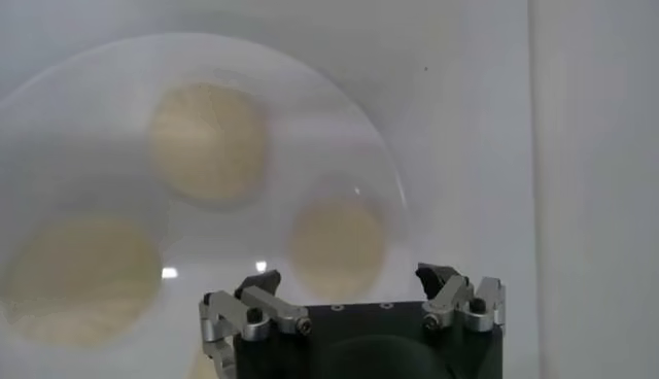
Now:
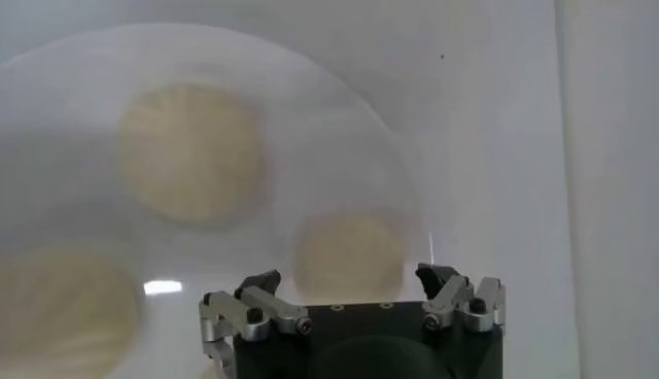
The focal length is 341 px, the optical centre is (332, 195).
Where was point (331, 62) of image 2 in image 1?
[328, 70]
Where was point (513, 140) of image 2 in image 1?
[486, 144]
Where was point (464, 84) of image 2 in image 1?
[445, 93]
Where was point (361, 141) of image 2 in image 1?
[352, 139]
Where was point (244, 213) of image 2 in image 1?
[250, 197]
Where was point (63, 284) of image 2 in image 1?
[98, 249]
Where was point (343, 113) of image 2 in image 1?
[337, 115]
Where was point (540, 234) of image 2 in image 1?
[508, 228]
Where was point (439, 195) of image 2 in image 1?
[418, 189]
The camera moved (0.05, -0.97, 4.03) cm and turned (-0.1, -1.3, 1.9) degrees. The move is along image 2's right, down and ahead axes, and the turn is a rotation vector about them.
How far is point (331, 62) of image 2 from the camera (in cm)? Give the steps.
Match in image 1: (328, 70)
Lens distortion: small
With the camera's turn undone = (328, 70) rotated by (0.1, 1.3, -1.9) degrees = (332, 69)
Parallax in y = 69 − 62 = 7 px, too small to triangulate
Estimated depth ≈ 26.1 cm
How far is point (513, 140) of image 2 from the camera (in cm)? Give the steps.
Match in image 1: (486, 144)
Lens distortion: small
With the camera's turn undone = (486, 144) rotated by (0.1, 1.3, -1.9) degrees = (494, 138)
Parallax in x = 494 − 513 = -19 px
Pixels from centre = 494 − 332 = 162 px
Depth = (focal length × move right − pixels from centre × move ahead) / parallax = (341 × 0.05 − 162 × 4.03) / (-19) = (17.05 − 652.86) / (-19) = -635.81 / (-19) = 33.5 cm
